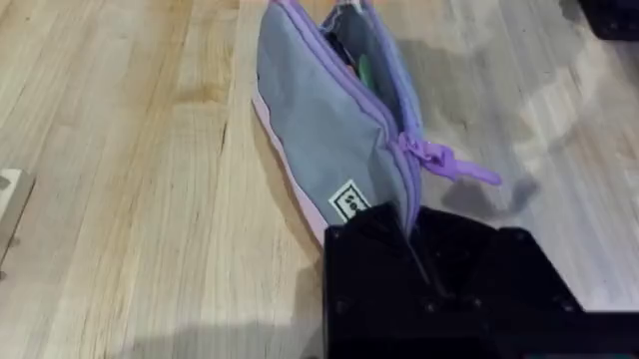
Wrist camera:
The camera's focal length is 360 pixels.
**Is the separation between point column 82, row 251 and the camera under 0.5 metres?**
yep

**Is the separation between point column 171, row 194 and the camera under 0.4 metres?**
yep

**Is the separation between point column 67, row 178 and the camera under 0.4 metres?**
yep

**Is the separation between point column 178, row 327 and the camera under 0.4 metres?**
yep

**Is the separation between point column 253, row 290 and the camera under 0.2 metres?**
nope

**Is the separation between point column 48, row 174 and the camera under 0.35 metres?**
yep

